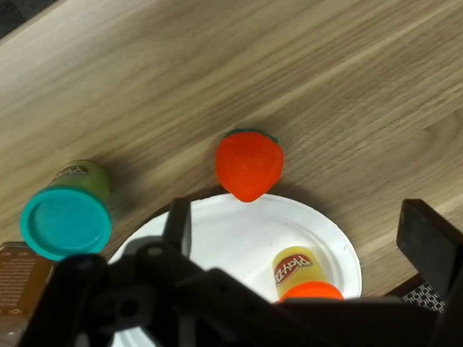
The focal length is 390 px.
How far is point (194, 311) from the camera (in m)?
0.089
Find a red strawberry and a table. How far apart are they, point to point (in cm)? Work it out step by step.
Red strawberry: at (248, 165), depth: about 24.2 cm
Table: at (386, 44), depth: about 26.5 cm
Difference across the image: about 12.6 cm
Depth difference = 26.5 - 24.2 = 2.3 cm
Straight-line distance = sqrt(difference across the image^2 + depth difference^2) = sqrt(12.6^2 + 2.3^2) = 12.8 cm
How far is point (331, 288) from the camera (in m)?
0.279
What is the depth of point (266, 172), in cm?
24.5
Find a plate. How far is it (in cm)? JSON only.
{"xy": [232, 241], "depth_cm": 31.4}
